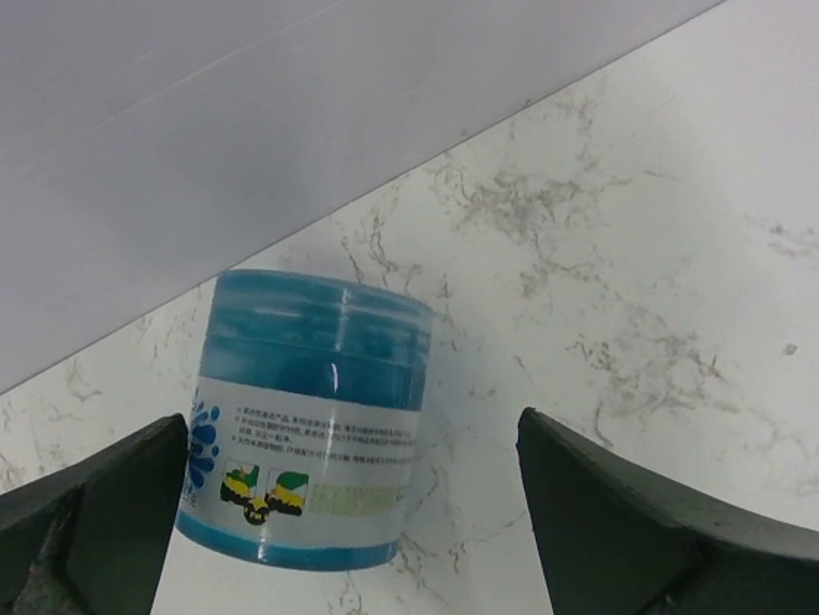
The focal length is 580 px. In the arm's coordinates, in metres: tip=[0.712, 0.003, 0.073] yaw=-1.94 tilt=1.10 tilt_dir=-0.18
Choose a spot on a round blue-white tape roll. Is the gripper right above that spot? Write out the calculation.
Round blue-white tape roll: pixel (307, 420)
Where the gripper would land: (351, 426)
Gap right in the picture ≈ -0.002 m
Gap up in the picture ≈ -0.001 m
Picture right, in the arm's axes = (cos(yaw), sin(yaw)) = (cos(-1.94), sin(-1.94)) = (-0.361, -0.933)
Picture up, in the arm's axes = (-sin(yaw), cos(yaw)) = (0.933, -0.361)
Move = gap right * picture right + gap up * picture up = -0.002 * (-0.361, -0.933) + (-0.001) * (0.933, -0.361) = (0.000, 0.002) m
New position = tip + move = (0.712, 0.003) + (0.000, 0.002) = (0.712, 0.005) m
Distance to move = sqrt(0.000^2 + 0.002^2) = 0.002 m
Lined up (within 0.02 m)? 0.002 < 0.02, so yes
